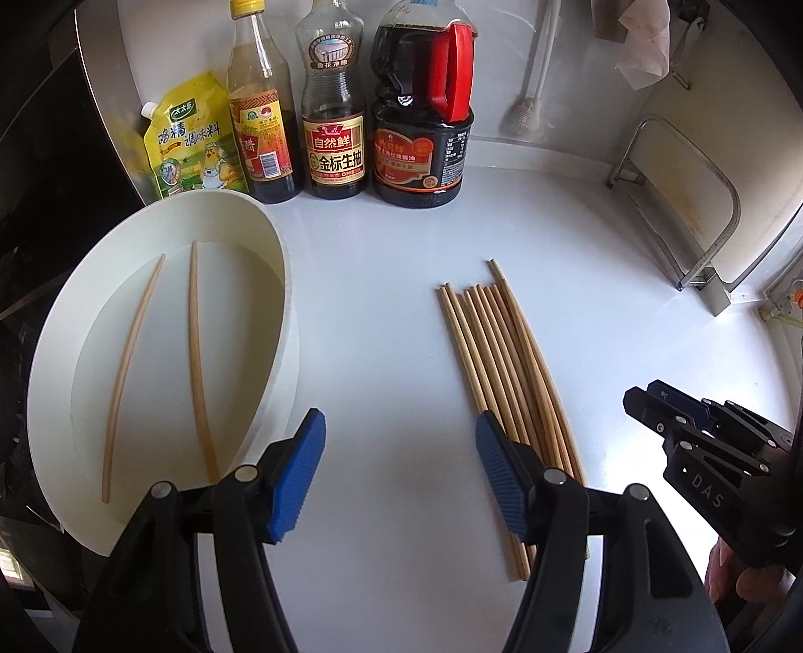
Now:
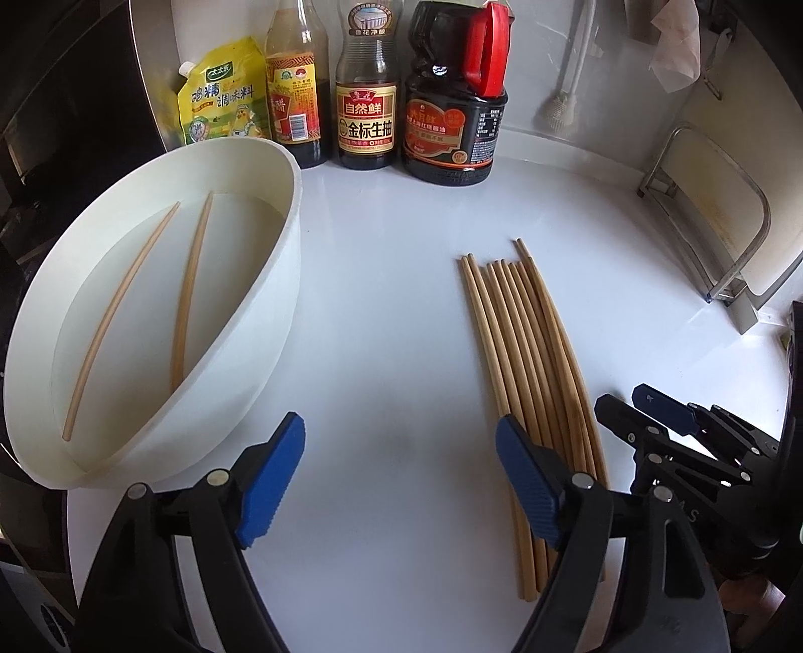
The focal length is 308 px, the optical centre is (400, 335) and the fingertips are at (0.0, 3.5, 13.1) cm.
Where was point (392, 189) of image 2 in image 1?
[367, 217]
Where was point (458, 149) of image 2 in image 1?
[429, 175]
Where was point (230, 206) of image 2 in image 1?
[216, 254]
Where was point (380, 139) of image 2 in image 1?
[351, 170]
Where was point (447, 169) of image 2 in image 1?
[418, 193]
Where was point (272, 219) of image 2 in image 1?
[259, 268]
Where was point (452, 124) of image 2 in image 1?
[421, 153]
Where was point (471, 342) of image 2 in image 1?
[453, 366]
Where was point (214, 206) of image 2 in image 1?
[200, 255]
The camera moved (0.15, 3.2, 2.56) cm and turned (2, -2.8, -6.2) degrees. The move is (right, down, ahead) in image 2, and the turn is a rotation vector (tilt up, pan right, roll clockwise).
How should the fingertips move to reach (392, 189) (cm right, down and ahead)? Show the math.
In image 1: (367, 217)
Lens distortion: too large to triangulate
Depth by eye ≈ 27.9 cm
Right of the camera ≈ -0.8 cm
Down from the camera ≈ -14.4 cm
Offset = (right, down, depth) - fingertips = (-0.8, -14.4, 27.9) - (0.0, 3.5, 13.1) = (-0.8, -17.9, 14.8) cm
Between the fingers? no
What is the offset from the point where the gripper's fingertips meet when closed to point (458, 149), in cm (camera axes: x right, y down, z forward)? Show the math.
In image 1: (429, 175)
Lens distortion: too large to triangulate
Depth by eye ≈ 24.8 cm
Right of the camera ≈ 5.5 cm
Down from the camera ≈ -17.5 cm
Offset = (right, down, depth) - fingertips = (5.5, -17.5, 24.8) - (0.0, 3.5, 13.1) = (5.5, -21.0, 11.7) cm
Between the fingers? no
